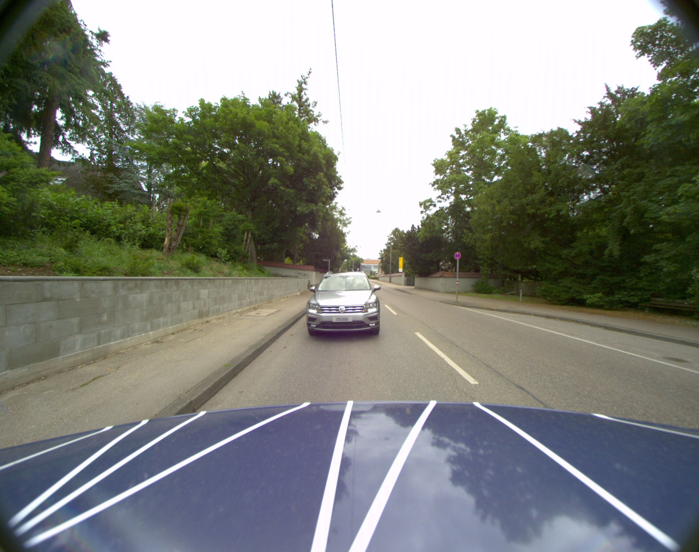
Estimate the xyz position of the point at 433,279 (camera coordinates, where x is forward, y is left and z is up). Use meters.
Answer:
(25.62, -8.59, -0.07)

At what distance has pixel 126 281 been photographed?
570 centimetres

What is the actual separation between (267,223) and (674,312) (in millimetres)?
23476

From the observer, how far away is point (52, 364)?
3.22 meters

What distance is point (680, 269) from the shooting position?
8.37 meters

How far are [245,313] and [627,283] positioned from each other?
16.7m

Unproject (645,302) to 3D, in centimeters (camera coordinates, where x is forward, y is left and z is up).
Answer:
(1234, -1480, -118)

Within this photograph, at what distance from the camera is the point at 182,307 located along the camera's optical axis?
5.66 m

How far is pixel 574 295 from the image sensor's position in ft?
41.4

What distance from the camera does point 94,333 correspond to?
3.72 m

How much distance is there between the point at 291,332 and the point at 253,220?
587 inches

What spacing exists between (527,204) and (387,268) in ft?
163

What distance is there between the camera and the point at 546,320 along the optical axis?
32.3 ft

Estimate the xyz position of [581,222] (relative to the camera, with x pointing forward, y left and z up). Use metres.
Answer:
(12.37, -11.63, 2.83)

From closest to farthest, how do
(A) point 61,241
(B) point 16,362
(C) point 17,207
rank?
(B) point 16,362, (C) point 17,207, (A) point 61,241

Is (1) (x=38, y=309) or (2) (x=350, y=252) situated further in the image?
(2) (x=350, y=252)

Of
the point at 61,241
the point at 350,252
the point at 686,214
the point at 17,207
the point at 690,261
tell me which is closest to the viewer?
the point at 17,207

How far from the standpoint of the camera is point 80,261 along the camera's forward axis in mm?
5516

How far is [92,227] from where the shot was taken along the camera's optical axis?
7179mm

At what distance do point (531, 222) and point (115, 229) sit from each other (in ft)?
62.1

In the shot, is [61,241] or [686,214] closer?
[61,241]

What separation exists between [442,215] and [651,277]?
527 inches

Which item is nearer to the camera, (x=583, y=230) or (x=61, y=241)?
(x=61, y=241)
